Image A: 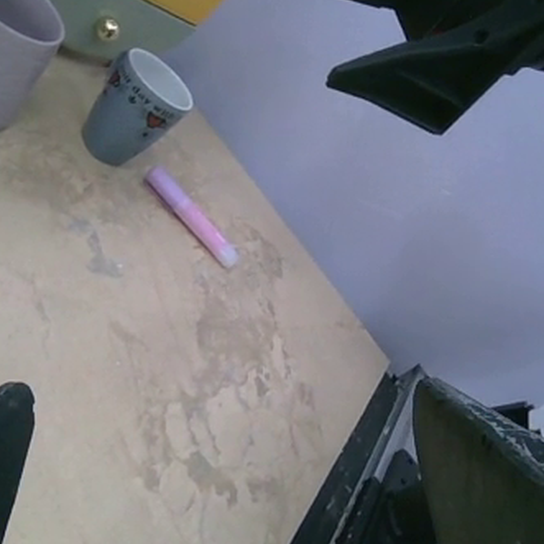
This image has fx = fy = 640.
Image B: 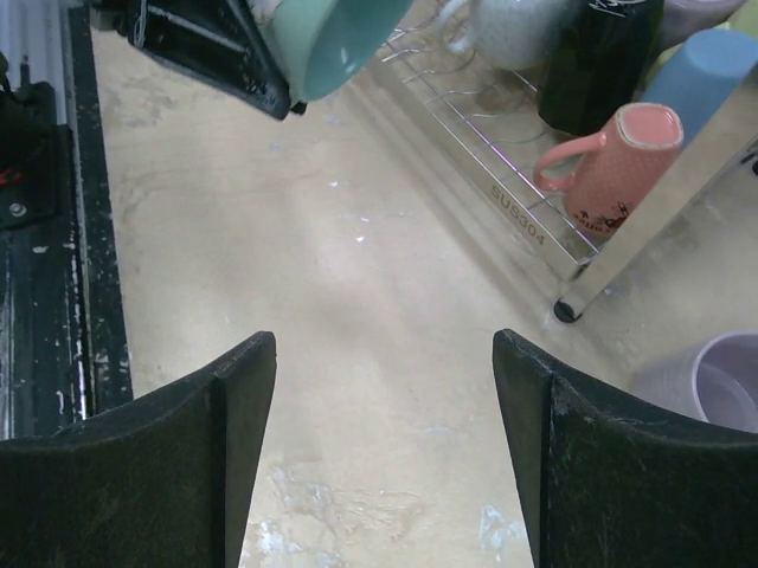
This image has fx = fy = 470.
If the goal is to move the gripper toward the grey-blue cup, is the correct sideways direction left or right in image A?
left
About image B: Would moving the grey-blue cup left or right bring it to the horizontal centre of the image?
left
